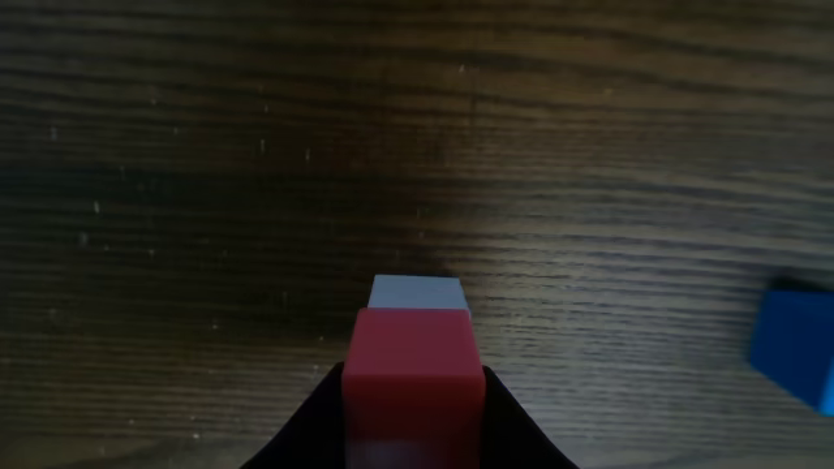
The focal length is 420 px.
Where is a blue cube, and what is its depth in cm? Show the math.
Position in the image: (798, 344)
Edge pixels: (791, 279), (791, 394)
Apparent size = 394 − 279 = 115 px
Physical size ≈ 3.5 cm
Depth = focal length × physical size ÷ apparent size = 420 × 3.5 ÷ 115 = 12.8 cm
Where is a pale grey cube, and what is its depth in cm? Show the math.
Position in the image: (417, 293)
Edge pixels: (372, 291), (463, 293)
Apparent size = √((463 − 372)² + (293 − 291)²) = 91 px
Physical size ≈ 2.5 cm
Depth = focal length × physical size ÷ apparent size = 420 × 2.5 ÷ 91 = 11.5 cm
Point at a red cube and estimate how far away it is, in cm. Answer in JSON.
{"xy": [413, 382], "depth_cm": 7.5}
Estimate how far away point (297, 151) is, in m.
0.122
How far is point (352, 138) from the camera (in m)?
0.121
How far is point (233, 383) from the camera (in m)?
0.138
